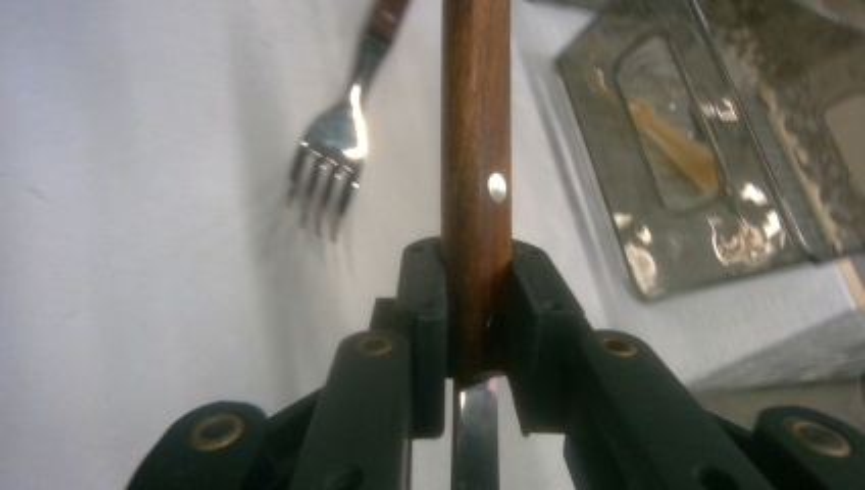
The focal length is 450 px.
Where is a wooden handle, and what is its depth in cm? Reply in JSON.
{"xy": [476, 64], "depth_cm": 8.5}
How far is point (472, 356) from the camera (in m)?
0.083
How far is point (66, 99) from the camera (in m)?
0.132
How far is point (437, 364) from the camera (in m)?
0.072
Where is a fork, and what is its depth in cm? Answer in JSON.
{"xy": [335, 145], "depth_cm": 16.8}
